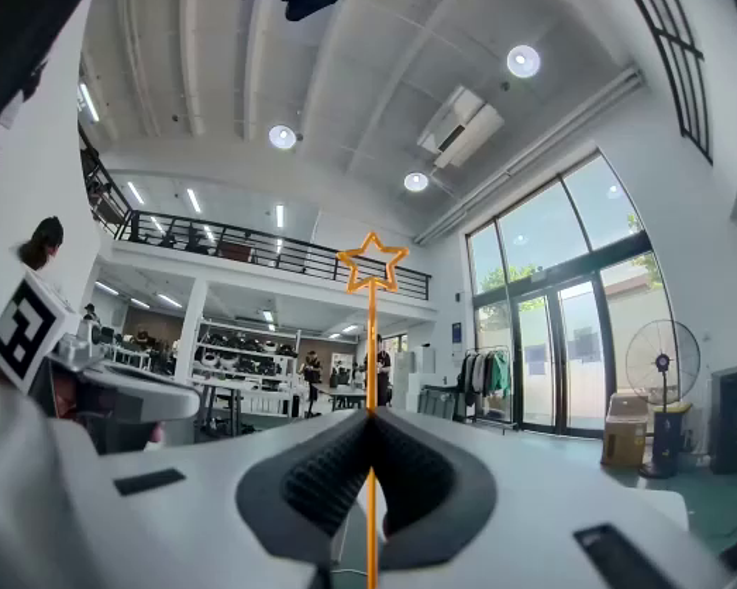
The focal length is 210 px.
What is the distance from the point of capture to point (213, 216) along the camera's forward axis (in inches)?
270.87

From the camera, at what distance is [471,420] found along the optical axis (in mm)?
3803

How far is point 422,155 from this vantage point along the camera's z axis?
4775mm

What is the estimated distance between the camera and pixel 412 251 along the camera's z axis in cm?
628.5

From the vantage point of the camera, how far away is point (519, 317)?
3610mm

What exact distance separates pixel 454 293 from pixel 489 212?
2137 mm

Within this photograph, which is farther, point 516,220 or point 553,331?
point 516,220

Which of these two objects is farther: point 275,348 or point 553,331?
point 275,348

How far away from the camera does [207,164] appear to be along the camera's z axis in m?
4.735

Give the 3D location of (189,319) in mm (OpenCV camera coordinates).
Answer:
(-3490, 450, 3423)

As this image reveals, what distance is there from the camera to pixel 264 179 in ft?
17.191

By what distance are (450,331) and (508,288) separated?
169.8cm

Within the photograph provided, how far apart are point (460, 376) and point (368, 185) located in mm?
5622

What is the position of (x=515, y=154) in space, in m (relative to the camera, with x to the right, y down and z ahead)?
(3.038, -2.967, 3.472)

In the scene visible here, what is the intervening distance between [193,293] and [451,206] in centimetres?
643.5

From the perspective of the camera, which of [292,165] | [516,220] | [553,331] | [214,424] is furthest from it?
[292,165]

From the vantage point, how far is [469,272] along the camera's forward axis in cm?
499.2
